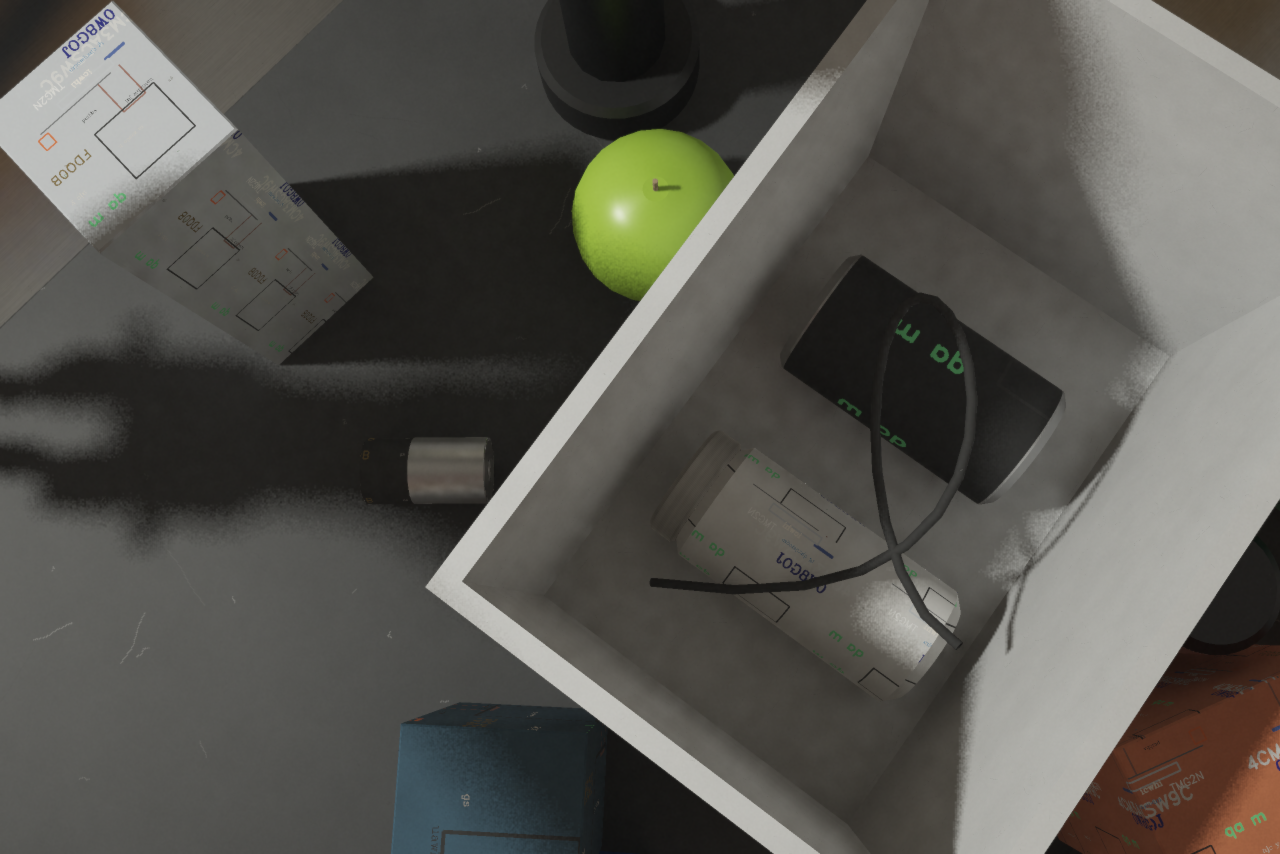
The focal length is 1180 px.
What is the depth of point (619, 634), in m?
0.58
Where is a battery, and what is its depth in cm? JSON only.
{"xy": [427, 470], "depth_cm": 57.0}
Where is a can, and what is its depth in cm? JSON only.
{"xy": [922, 380], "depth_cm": 53.2}
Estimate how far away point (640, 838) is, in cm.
57.0
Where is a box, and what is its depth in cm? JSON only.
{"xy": [174, 188], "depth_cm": 43.2}
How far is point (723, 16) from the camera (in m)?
0.64
